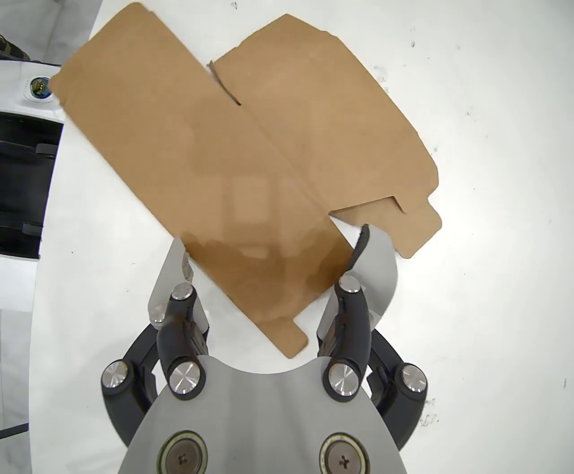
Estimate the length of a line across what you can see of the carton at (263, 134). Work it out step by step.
True size ≈ 16.6 cm
Opposite edges: (162, 225), (353, 55)
Size in the image = √((353 − 162)² + (225 − 55)²) = 256 px
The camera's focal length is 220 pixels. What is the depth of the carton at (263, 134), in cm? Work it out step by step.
Depth = focal length × true size / size in the image = 220 × 16.6 / 256 = 14.3 cm
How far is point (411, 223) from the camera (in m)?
0.142
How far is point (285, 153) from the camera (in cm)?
12.7
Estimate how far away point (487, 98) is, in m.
0.147
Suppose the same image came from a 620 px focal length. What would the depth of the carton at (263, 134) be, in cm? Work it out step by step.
Depth = focal length × true size / size in the image = 620 × 16.6 / 256 = 40.2 cm
